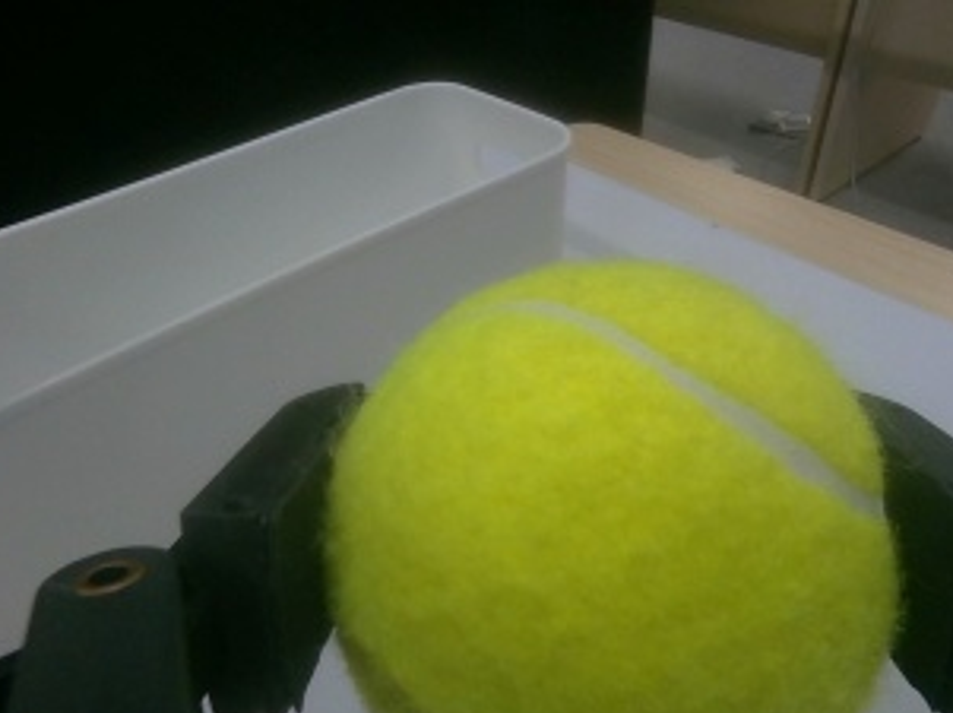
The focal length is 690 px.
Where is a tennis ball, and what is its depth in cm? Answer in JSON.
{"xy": [609, 543], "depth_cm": 6.1}
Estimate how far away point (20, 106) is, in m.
0.922
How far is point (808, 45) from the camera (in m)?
1.505
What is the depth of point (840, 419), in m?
0.072
